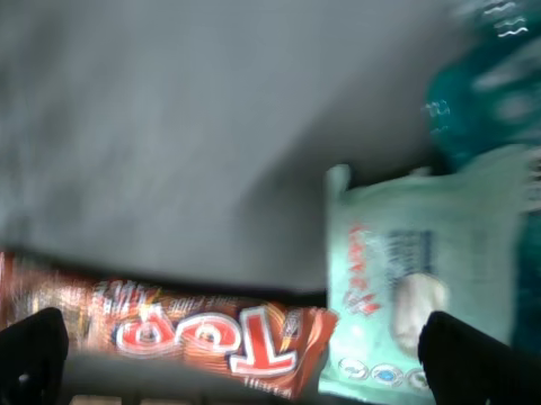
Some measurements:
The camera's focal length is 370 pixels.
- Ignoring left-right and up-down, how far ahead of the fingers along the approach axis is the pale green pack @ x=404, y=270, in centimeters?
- About 5.5 centimeters, forward only.
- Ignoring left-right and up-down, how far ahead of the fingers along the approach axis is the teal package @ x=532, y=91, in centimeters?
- About 6.2 centimeters, forward only.
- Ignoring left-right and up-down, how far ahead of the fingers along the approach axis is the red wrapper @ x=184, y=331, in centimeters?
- About 6.6 centimeters, forward only.
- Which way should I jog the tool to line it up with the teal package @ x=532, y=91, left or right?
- My answer: right.
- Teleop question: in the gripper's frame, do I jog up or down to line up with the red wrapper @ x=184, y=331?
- In the gripper frame, pointing straight at the red wrapper @ x=184, y=331 requires the gripper to move down.
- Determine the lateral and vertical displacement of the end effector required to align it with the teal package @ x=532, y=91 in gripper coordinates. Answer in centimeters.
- To center the teal package @ x=532, y=91 on the tool axis, the gripper moves 10.3 centimeters right and 5.1 centimeters up.
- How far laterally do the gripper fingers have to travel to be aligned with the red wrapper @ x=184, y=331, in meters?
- Approximately 0.029 meters left.
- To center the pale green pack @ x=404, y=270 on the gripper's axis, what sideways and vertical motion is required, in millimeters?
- The gripper should go 69 millimeters right and 21 millimeters down.
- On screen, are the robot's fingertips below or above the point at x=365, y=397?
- The robot's fingertips appear above the point at x=365, y=397 in the photo.
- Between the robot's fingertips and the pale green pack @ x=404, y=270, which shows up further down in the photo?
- The robot's fingertips are further down in the photo.
